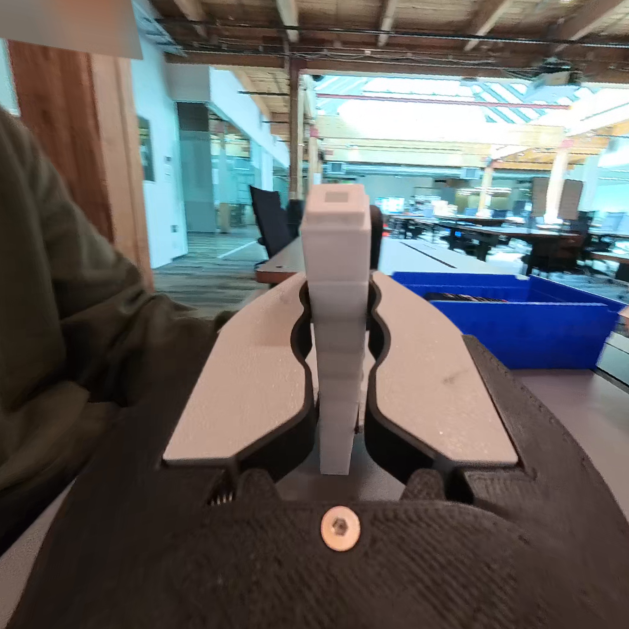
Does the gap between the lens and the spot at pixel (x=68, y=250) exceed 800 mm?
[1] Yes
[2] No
2
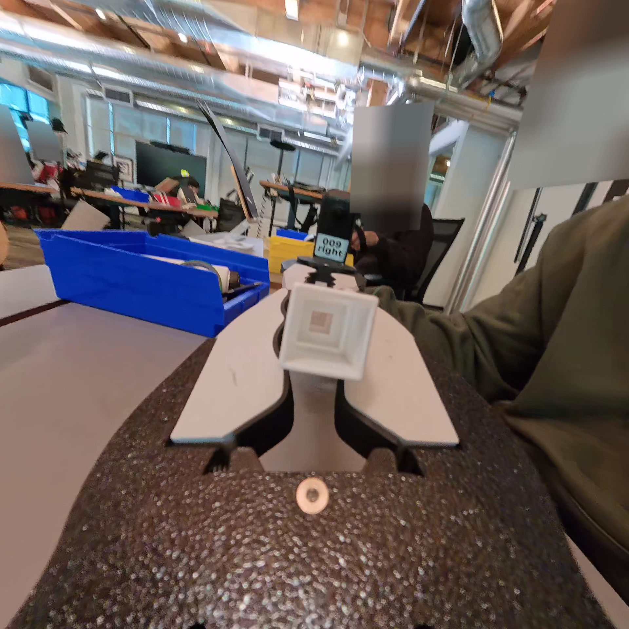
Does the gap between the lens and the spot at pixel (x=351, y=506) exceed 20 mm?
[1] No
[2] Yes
2
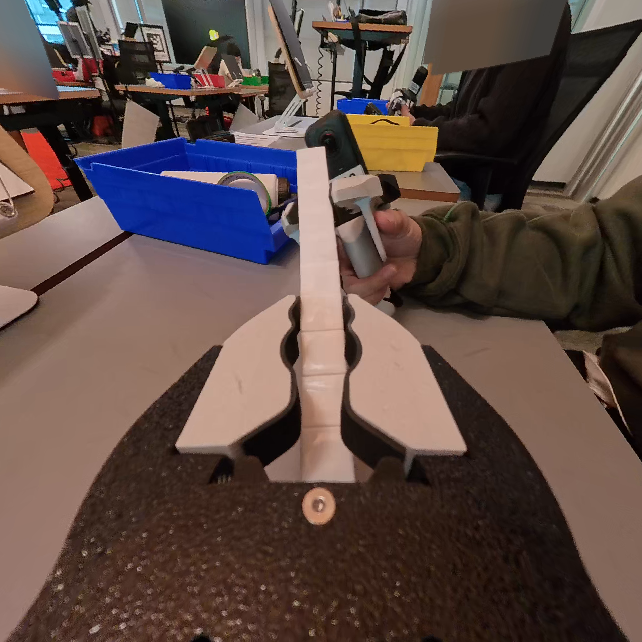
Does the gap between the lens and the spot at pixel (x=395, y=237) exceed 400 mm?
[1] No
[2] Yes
1
